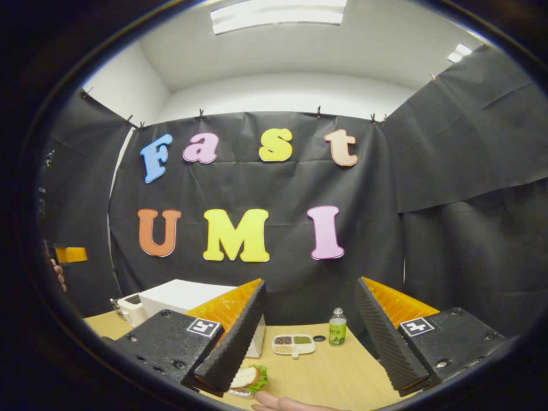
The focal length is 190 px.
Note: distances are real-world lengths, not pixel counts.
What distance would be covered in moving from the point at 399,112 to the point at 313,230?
0.980 metres

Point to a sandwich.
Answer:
(249, 378)

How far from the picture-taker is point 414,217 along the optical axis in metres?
0.712

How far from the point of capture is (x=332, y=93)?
1326 millimetres

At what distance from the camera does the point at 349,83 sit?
143.7 cm

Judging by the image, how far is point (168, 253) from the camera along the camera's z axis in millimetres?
867

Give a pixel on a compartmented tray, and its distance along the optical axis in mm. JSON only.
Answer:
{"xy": [293, 344], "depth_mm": 510}

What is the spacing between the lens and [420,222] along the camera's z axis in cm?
66.2

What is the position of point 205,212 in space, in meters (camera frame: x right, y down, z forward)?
(-0.375, 0.042, 0.937)

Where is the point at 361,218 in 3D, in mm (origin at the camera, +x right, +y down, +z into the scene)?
(461, 78, 886)

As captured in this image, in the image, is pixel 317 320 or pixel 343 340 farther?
pixel 317 320

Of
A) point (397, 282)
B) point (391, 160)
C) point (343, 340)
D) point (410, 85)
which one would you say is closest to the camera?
point (343, 340)

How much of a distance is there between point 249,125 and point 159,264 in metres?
1.073

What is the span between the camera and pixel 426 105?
0.541 m

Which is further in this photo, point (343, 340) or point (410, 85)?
point (410, 85)

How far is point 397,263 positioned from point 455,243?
398 mm

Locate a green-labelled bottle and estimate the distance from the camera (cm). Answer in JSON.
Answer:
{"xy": [337, 331], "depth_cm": 46.6}

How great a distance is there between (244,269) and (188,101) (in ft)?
6.042

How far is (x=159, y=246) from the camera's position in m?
0.869

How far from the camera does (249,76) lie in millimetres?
1533
